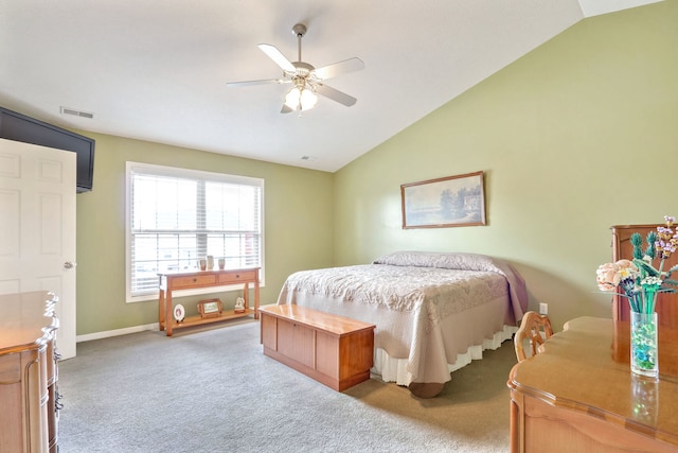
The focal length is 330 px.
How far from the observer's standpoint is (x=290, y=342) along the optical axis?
9.96 feet

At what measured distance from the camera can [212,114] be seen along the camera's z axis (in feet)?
12.9

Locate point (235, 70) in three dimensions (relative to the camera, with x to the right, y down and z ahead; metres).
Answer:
(-1.01, -1.53, 3.26)

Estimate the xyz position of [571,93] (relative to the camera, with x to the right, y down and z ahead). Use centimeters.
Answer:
(249, -142, 356)

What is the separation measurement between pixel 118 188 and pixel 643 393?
4.90 metres

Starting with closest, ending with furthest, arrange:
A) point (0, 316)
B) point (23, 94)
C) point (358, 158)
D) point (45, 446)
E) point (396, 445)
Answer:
point (45, 446) → point (0, 316) → point (396, 445) → point (23, 94) → point (358, 158)

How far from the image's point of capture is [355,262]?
5898 millimetres

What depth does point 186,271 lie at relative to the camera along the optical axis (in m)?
4.43

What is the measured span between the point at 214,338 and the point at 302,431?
2.27 metres

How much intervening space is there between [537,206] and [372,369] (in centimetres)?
263

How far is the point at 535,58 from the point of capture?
149 inches

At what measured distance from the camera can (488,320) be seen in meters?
3.25

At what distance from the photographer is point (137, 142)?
4.27 meters

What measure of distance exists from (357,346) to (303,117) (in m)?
2.99

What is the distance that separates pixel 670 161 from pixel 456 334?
2.53 meters

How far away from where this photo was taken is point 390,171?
17.5ft

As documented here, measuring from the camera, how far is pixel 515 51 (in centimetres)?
375

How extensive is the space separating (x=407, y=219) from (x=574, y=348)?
3.84 meters

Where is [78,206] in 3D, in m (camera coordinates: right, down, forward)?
(-3.01, -0.23, 3.85)

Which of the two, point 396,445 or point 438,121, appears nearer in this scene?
point 396,445

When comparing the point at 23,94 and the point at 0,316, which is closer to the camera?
the point at 0,316

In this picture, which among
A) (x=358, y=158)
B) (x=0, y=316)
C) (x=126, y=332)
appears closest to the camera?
(x=0, y=316)
